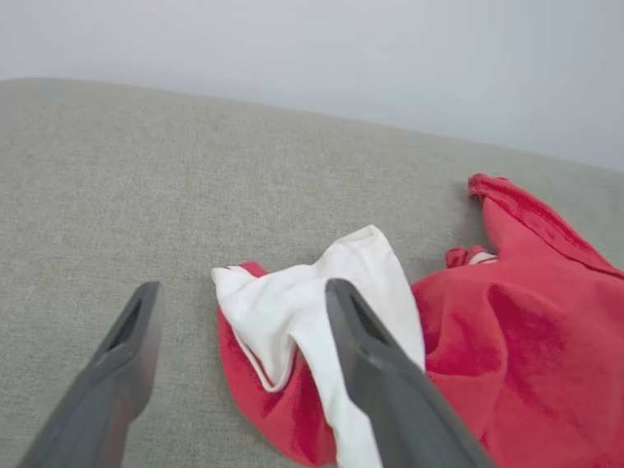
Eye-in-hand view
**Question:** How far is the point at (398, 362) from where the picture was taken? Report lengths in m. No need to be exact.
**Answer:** Looks like 0.08 m.

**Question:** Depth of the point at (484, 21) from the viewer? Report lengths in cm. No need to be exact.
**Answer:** It's roughly 52 cm from the lens.

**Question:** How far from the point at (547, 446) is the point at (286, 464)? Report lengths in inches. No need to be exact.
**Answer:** It comes to 5 in.

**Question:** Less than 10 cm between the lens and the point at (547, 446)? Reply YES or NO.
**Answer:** NO.

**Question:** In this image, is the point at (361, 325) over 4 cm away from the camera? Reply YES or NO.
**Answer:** YES.

